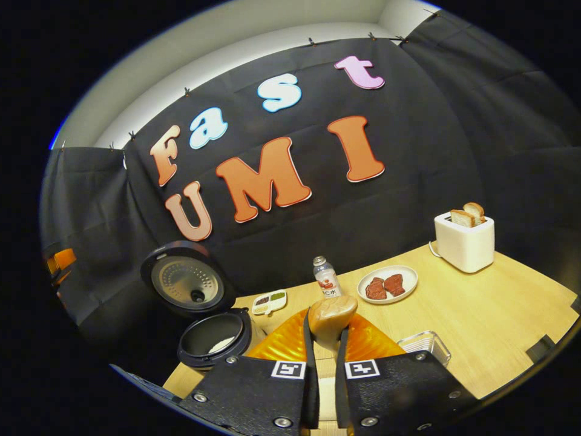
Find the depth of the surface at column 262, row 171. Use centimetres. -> I'd estimate 76.7 centimetres.
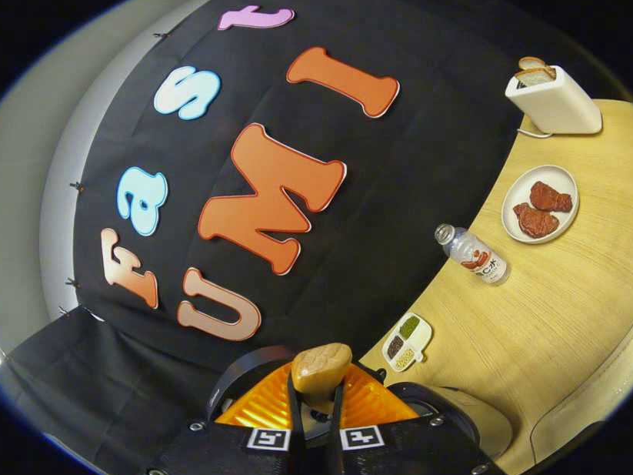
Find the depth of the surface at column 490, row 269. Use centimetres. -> I'd estimate 37.2 centimetres.
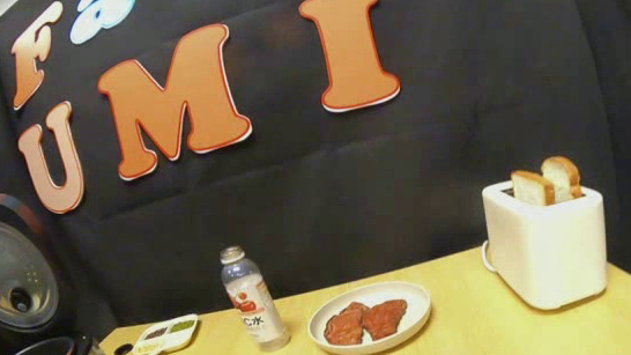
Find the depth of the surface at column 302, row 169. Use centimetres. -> I'd estimate 74.8 centimetres.
